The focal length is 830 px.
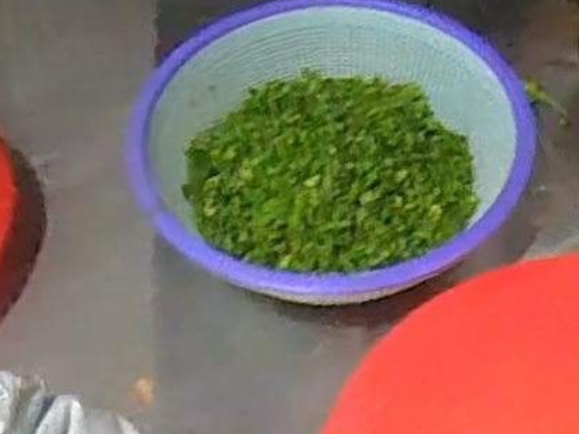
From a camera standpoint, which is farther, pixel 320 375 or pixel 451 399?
pixel 320 375

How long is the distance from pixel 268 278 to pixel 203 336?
0.108 metres

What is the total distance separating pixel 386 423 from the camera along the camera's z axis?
1.750 ft

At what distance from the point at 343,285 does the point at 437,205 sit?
5.54 inches

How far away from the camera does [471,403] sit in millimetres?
533

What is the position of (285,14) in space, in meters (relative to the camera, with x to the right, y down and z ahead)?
(-0.004, -0.175, 0.716)

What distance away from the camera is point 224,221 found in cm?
66.0

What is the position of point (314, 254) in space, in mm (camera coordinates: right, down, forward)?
(19, 27, 606)

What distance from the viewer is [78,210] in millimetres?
1846

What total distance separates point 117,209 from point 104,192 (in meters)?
0.045

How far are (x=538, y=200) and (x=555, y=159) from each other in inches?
1.65

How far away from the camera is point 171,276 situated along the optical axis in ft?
2.240

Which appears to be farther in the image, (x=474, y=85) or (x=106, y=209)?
(x=106, y=209)

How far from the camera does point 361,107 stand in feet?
2.245

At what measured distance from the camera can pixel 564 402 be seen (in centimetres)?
53.0

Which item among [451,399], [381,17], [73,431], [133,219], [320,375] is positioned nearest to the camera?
[73,431]

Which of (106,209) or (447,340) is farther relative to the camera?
(106,209)

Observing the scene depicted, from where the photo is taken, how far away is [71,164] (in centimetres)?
184.0

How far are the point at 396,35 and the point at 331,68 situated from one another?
0.216ft

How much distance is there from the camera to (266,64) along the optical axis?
734mm

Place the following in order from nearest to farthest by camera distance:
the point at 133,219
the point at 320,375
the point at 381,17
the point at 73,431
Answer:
the point at 73,431 → the point at 320,375 → the point at 381,17 → the point at 133,219

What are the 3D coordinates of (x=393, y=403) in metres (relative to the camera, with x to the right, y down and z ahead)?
(0.068, 0.120, 0.540)

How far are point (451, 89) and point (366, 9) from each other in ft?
0.367
